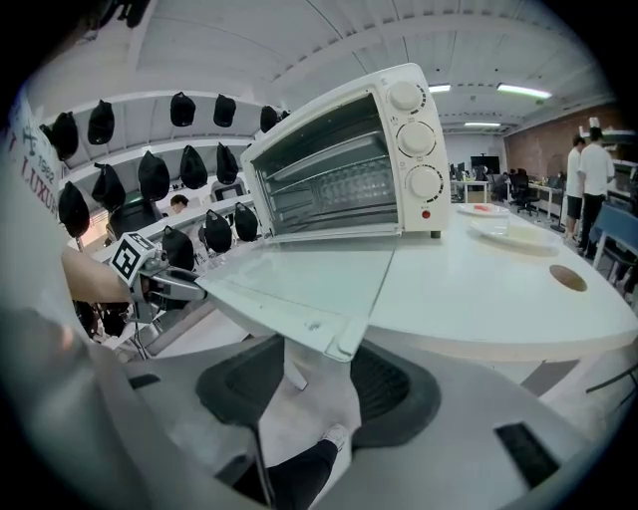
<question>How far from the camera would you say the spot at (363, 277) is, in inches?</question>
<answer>5.8</answer>
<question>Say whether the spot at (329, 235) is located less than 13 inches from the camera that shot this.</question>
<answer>Yes.</answer>
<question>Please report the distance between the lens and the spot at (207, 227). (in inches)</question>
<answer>28.6</answer>
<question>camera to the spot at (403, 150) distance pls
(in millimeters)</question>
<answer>161</answer>
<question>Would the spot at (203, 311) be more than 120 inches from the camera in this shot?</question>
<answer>No.</answer>
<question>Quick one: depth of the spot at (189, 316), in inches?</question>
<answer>45.5</answer>
